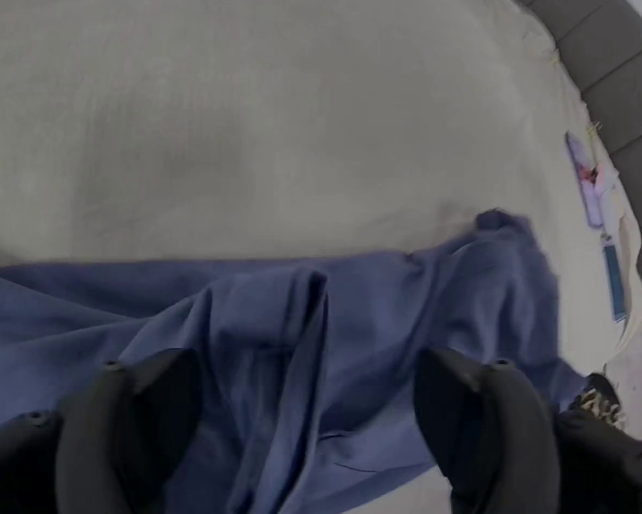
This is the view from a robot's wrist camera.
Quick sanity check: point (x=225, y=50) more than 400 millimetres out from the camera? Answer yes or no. no
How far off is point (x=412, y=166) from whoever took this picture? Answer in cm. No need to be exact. 23 centimetres
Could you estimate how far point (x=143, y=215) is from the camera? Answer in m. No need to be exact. 0.14 metres
